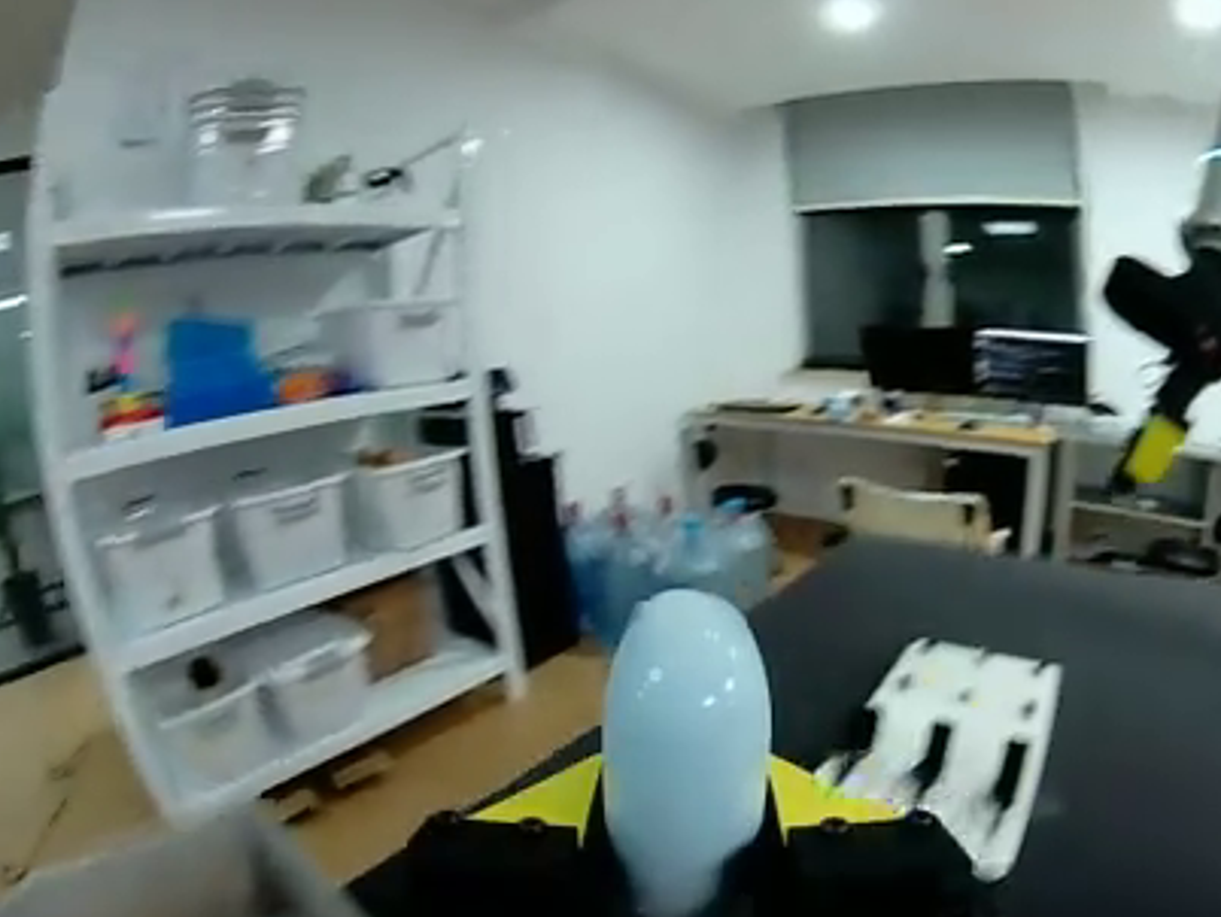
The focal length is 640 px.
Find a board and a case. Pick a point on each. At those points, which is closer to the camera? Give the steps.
Board: pixel (970, 718), depth ≈ 48.4 cm
Case: pixel (687, 705), depth ≈ 8.7 cm
Compare the depths: 8.7 < 48.4
Answer: case
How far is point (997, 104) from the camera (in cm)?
234.9
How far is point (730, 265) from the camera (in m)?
3.17
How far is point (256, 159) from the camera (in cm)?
107.1
